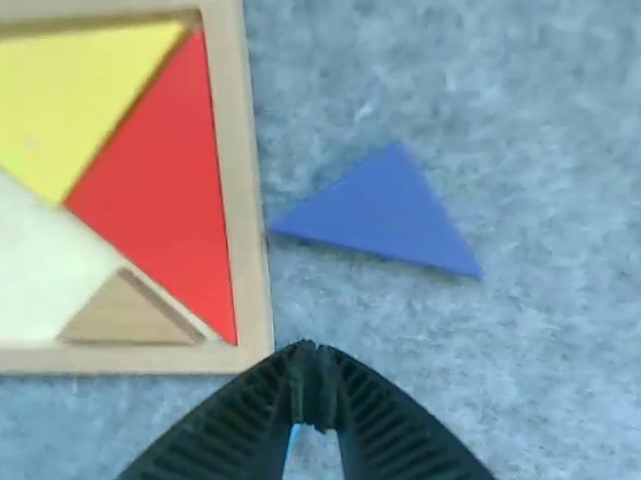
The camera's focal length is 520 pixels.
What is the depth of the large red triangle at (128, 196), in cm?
15.7
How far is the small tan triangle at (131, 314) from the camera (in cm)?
17.1
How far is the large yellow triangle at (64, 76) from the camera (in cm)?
14.3
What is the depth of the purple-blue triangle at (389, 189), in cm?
14.7
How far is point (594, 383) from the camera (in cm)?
16.9
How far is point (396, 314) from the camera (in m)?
0.17
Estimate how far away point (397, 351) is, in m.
0.17
